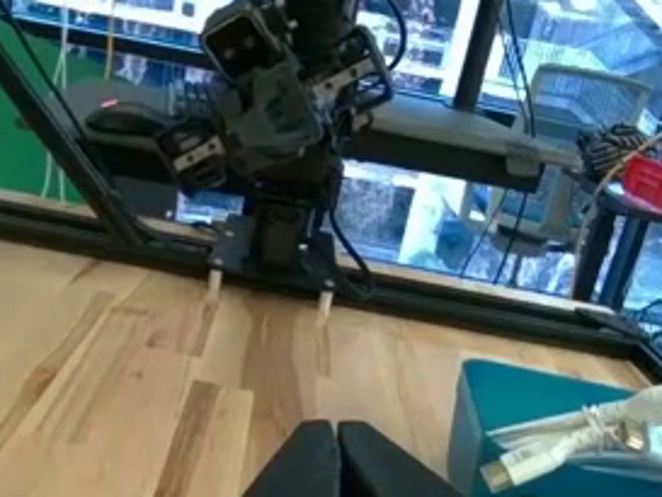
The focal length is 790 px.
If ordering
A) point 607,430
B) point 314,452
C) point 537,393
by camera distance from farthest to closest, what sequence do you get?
1. point 537,393
2. point 607,430
3. point 314,452

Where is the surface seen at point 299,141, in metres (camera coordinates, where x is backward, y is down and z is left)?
(-0.563, -0.074, 0.024)

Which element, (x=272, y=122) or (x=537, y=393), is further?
(x=272, y=122)

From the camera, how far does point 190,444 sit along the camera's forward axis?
45.2cm

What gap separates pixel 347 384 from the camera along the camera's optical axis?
581 mm

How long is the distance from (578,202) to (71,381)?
2426 mm

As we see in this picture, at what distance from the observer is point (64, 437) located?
42.8 centimetres

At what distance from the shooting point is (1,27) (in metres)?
0.71

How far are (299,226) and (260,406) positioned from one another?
0.851 ft

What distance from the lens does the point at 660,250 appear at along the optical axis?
3635mm

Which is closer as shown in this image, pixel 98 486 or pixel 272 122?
pixel 98 486

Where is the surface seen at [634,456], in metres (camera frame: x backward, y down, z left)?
(-0.362, 0.096, -0.137)

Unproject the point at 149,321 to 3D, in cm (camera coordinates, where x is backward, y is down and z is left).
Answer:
(-61.7, 5.8, 14.6)

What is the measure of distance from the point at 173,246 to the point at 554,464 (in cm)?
48.2

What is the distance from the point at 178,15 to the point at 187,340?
3.21m

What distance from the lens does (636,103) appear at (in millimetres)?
3556

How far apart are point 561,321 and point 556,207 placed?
7.440 ft

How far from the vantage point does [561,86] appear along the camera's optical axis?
355.5 centimetres

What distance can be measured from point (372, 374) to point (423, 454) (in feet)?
0.38

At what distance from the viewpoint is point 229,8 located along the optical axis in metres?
0.58

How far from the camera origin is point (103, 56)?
11.777 ft

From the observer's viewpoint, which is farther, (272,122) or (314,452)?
(272,122)

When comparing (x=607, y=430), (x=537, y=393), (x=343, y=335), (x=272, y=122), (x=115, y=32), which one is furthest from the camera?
(x=115, y=32)
